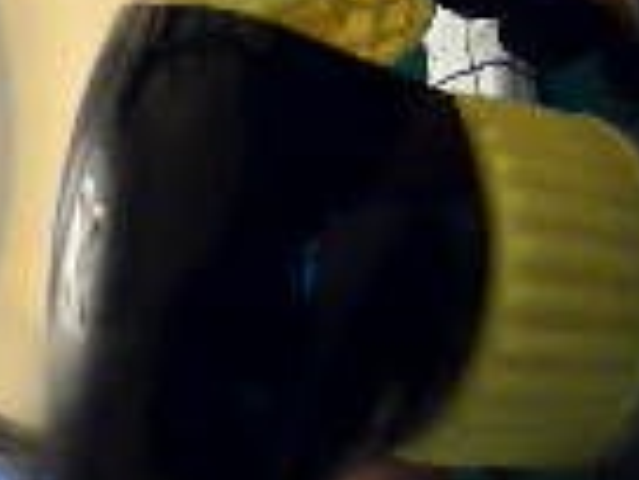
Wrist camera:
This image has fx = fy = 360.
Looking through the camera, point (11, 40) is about 2.36 m away.
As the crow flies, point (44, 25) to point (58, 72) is 0.49 m.
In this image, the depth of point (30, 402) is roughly 2.25 m.
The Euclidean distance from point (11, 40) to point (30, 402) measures 3.60 m.
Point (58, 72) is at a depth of 2.63 m.
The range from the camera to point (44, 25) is 2.39 m.
